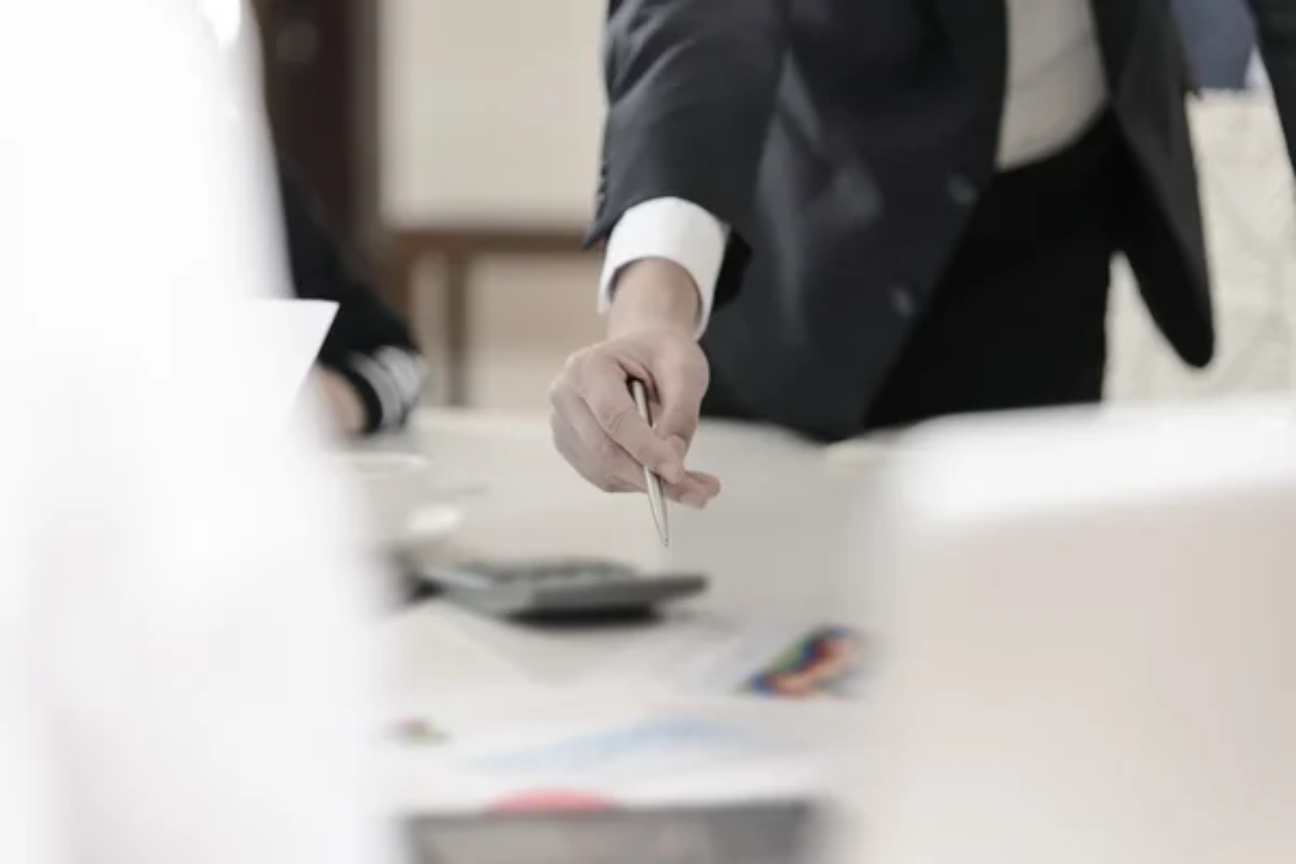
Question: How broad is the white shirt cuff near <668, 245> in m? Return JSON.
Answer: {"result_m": 0.10}

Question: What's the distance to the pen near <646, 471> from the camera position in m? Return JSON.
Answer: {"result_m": 1.55}

